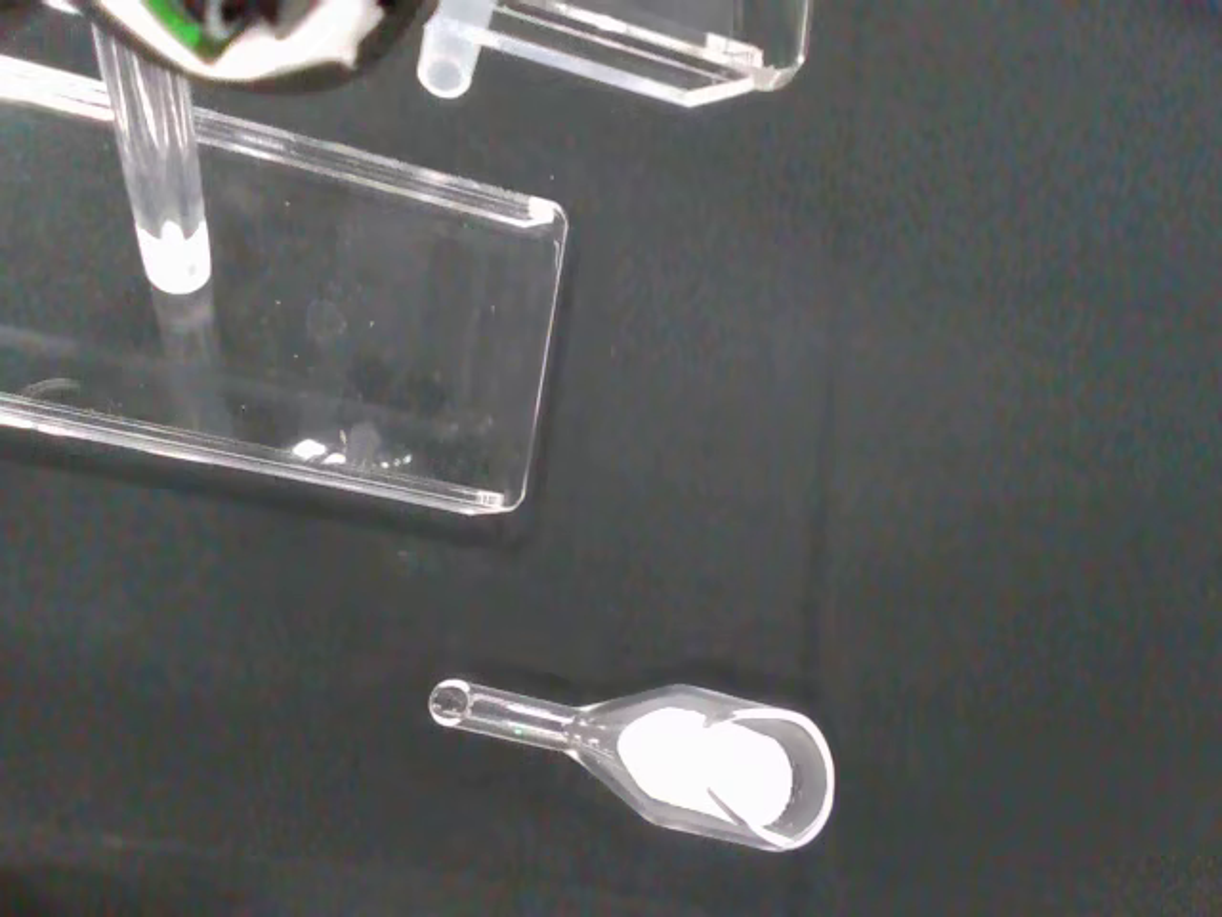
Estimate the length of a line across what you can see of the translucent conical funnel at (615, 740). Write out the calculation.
Actual span ≈ 10.6 cm
Opposite edges: (432, 695), (832, 795)
Span in pixels = sqrt((832 - 432)^2 + (795 - 695)^2) = 412 px
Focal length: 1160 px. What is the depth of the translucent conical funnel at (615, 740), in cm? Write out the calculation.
Depth = focal length * actual span / span in pixels = 1160 * 10.6 / 412 = 29.8 cm
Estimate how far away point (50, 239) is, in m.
0.304
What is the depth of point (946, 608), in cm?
34.6
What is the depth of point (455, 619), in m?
0.304
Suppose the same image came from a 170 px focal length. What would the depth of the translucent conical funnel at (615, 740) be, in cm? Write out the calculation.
Depth = focal length * actual span / span in pixels = 170 * 10.6 / 412 = 4.4 cm
